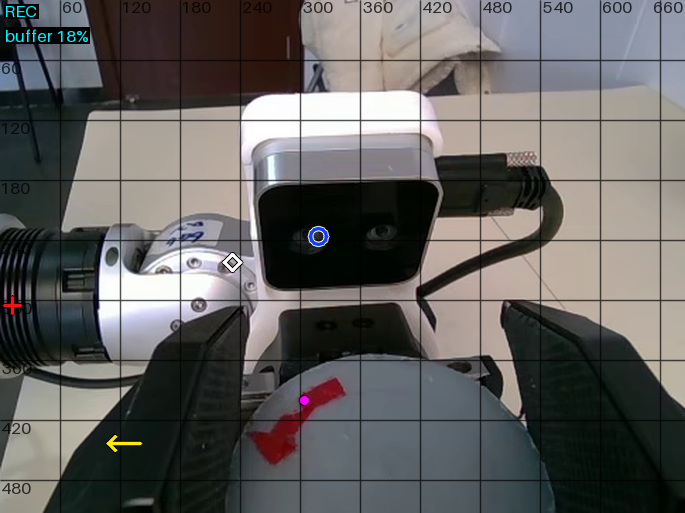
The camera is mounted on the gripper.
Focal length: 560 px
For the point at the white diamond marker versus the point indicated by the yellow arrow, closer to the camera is the point indicated by the yellow arrow.
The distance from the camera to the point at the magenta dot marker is 0.085 metres.
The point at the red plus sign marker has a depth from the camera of 0.189 metres.
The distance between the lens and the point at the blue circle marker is 0.125 metres.
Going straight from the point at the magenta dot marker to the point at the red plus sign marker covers 0.149 metres.
